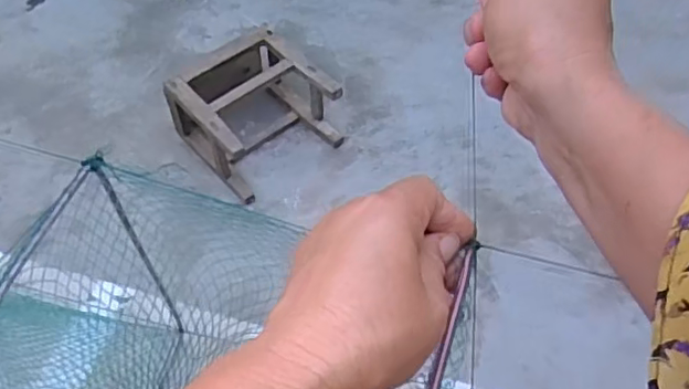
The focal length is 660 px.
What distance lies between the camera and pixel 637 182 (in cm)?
23.8

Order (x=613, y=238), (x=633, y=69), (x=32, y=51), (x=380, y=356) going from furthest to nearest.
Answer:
(x=32, y=51) > (x=633, y=69) > (x=613, y=238) > (x=380, y=356)

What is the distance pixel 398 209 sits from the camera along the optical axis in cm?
25.6

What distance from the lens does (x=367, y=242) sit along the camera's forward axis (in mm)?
250

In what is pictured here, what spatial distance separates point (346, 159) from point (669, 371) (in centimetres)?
138.2

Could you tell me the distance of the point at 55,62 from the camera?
181.6 centimetres

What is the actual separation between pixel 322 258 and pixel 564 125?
110mm

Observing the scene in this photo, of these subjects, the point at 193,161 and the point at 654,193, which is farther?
the point at 193,161

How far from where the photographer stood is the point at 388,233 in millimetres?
250

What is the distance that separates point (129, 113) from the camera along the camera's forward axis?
166.4 cm

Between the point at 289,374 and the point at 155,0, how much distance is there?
1896mm

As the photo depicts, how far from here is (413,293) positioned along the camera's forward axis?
245 mm

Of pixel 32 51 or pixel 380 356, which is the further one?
pixel 32 51

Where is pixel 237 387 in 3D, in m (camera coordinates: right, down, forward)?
(-0.035, 0.063, 0.217)

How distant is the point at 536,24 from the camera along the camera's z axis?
0.28m

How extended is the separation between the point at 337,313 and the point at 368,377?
0.080ft

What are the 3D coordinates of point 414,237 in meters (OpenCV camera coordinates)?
(0.027, 0.017, 0.258)

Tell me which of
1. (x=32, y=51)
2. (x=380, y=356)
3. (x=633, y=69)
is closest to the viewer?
(x=380, y=356)

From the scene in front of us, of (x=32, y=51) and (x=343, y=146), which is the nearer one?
(x=343, y=146)

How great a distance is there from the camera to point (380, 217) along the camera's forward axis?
0.836 feet

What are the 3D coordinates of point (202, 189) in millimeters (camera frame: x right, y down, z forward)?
(-331, -12, 1548)

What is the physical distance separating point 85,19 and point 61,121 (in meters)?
0.39

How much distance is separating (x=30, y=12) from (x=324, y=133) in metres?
1.00
